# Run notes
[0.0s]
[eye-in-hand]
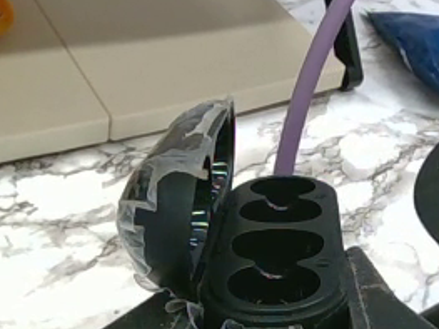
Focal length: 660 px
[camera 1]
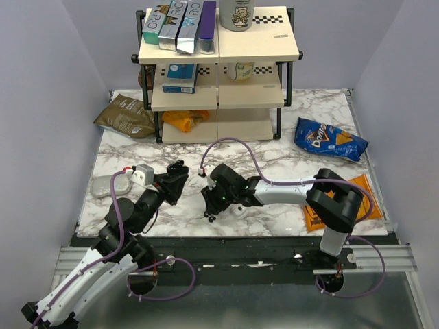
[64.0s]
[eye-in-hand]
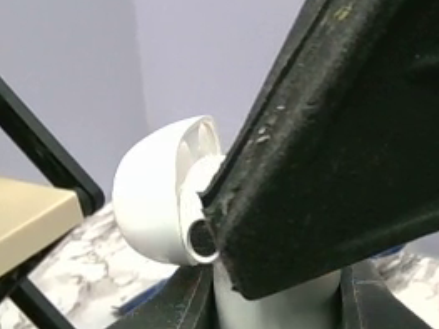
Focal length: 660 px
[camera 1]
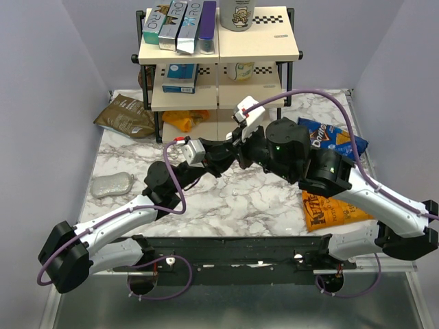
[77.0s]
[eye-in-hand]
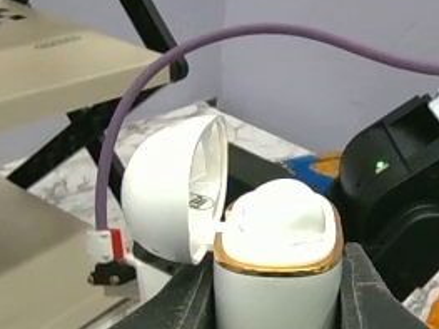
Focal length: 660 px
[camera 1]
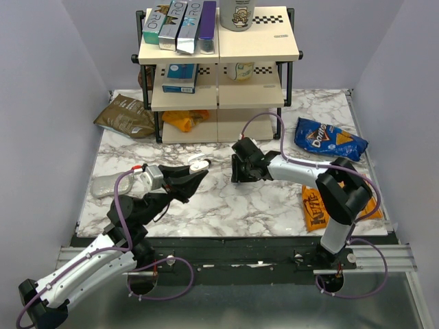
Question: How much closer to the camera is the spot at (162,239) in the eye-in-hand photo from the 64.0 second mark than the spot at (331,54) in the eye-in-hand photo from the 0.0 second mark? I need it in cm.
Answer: 50.4 cm

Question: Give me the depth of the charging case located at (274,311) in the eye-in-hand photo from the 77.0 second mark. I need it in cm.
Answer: 10.5 cm

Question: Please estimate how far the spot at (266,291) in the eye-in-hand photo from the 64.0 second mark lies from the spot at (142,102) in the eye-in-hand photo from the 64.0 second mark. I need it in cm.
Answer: 90.7 cm

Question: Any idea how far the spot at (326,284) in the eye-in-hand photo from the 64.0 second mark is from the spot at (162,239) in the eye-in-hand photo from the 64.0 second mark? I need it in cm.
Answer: 2.8 cm

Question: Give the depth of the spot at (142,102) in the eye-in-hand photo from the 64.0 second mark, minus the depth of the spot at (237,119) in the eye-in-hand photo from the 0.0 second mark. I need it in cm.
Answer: 41.2 cm

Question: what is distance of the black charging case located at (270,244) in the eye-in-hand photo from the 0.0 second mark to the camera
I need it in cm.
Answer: 12.4 cm

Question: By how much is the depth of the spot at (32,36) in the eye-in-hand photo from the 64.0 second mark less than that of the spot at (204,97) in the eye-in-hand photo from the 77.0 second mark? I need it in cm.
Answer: 29.1 cm

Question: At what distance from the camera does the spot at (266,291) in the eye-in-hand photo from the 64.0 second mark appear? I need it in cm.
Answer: 9.1 cm

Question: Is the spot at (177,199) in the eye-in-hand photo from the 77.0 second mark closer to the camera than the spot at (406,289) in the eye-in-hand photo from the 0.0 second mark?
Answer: yes

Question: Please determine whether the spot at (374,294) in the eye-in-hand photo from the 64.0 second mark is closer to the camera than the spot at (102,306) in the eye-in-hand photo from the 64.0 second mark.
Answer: yes

